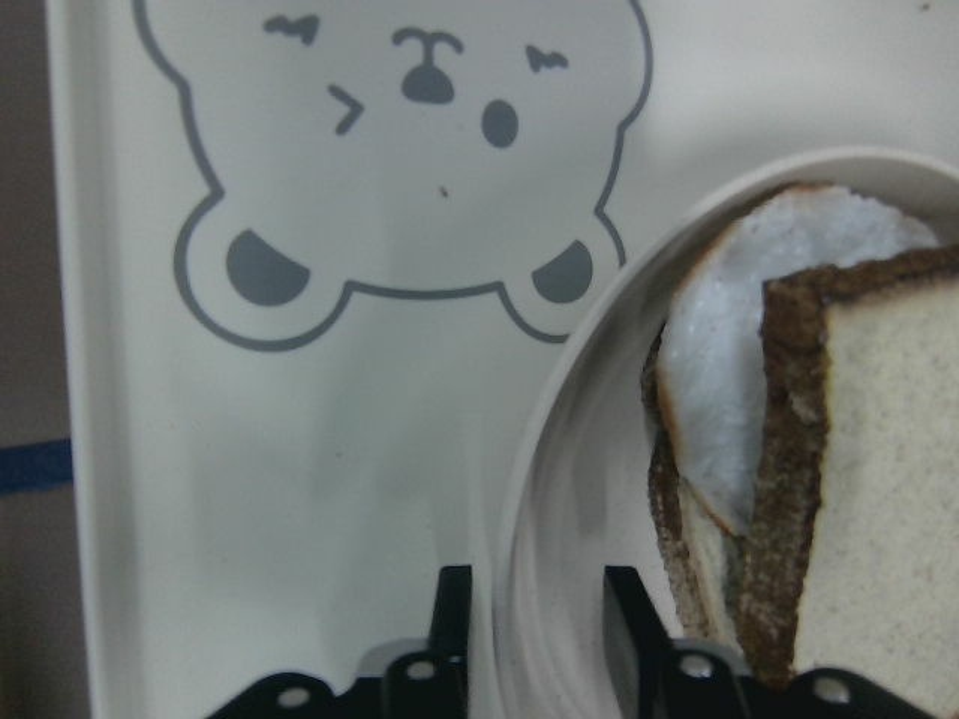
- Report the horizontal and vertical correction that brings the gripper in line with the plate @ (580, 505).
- 1.2 cm right, 2.0 cm up
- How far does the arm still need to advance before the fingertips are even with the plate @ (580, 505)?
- 1.7 cm
